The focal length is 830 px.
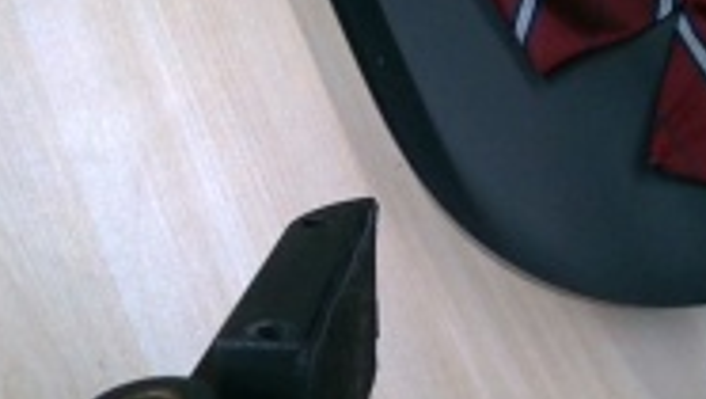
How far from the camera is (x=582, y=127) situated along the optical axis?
22.7 centimetres

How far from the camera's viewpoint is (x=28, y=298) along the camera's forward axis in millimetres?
247

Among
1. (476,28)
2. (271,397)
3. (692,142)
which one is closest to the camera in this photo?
(271,397)

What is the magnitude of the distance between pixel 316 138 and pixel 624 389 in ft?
0.36

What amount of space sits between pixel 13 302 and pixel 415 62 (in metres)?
0.13

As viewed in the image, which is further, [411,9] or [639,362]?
[411,9]

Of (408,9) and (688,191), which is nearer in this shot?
(688,191)

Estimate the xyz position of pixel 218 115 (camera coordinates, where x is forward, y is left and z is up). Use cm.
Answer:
(24.7, 3.8, 2.4)

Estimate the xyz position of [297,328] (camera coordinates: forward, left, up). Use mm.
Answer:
(75, 5, -11)

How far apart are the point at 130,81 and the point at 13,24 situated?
0.04 meters

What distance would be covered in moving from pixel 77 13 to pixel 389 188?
0.353ft

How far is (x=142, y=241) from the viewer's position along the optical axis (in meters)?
0.24

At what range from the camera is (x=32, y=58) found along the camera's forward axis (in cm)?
25.9

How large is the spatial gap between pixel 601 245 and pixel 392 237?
0.191ft

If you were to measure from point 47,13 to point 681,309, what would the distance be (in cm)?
20.4

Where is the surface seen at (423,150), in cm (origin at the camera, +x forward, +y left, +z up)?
(23.4, -2.1, 1.4)

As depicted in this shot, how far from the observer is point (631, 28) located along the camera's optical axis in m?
0.23

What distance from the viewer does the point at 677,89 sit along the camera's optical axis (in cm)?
21.9

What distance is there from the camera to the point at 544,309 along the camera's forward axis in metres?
0.22

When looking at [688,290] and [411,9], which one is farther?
[411,9]

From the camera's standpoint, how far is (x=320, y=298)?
8.1cm

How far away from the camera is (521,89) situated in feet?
0.76

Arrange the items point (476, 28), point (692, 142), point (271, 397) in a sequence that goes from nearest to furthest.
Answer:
point (271, 397)
point (692, 142)
point (476, 28)
